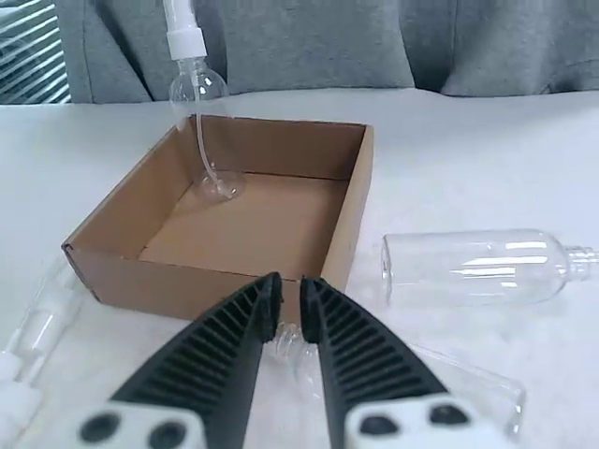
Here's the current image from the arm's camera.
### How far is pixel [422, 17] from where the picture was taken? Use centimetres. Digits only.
45.9

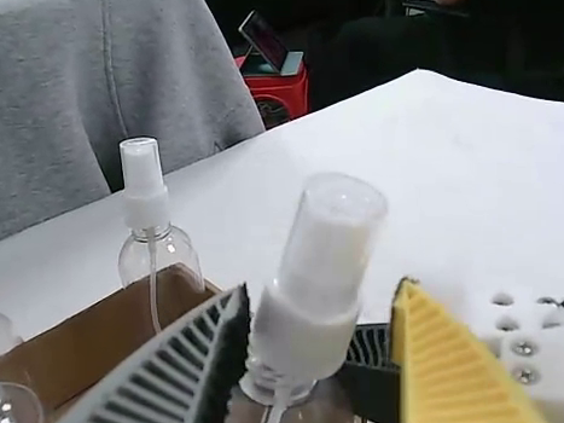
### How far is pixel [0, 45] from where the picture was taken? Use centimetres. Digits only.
43.6

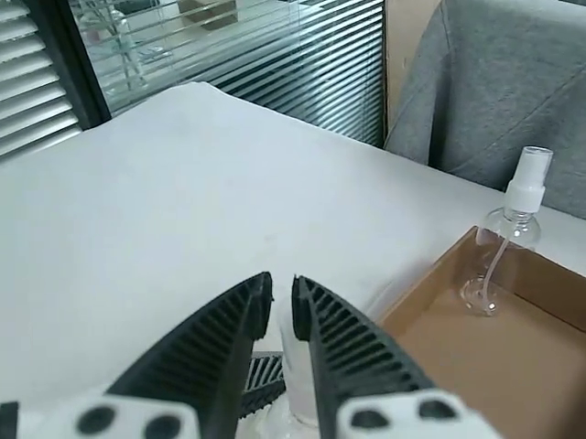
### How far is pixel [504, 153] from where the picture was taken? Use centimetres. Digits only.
47.8

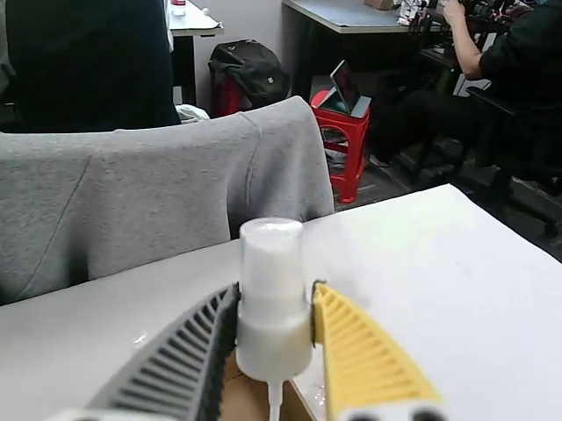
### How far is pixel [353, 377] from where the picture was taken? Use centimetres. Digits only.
8.8

